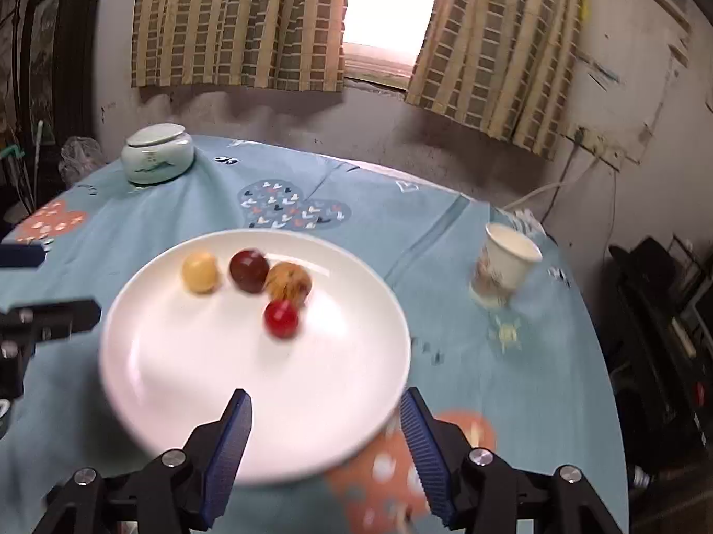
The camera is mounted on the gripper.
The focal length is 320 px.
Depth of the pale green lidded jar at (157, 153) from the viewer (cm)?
42

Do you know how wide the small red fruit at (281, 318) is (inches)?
1

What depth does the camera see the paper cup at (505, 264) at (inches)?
12

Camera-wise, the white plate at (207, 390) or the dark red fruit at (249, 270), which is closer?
white plate

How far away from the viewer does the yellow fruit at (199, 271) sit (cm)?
28

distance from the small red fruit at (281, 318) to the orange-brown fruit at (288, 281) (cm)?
4

